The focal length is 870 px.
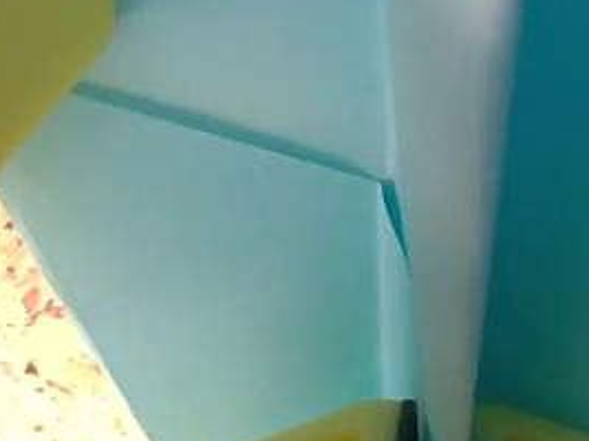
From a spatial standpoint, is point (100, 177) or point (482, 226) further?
point (100, 177)

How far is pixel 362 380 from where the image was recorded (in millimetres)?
108

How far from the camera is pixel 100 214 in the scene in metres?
0.114

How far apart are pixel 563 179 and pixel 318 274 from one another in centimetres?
3.2

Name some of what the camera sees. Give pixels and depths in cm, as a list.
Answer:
- paper plane (448, 5): 8.9 cm

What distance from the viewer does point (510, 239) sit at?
0.094 m

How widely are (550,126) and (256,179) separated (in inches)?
1.41

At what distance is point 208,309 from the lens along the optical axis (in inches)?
4.44

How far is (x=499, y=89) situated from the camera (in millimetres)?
89

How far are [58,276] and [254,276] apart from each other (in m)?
0.028

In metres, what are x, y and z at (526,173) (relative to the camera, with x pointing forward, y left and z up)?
(0.092, -0.025, 0.005)

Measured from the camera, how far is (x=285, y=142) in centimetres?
10.3

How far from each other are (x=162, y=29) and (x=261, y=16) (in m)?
0.013

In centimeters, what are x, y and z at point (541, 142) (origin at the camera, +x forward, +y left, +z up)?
(9.1, -2.7, 0.8)

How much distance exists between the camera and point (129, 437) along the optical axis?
0.122 metres

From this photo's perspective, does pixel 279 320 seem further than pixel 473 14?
Yes

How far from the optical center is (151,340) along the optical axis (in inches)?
4.61
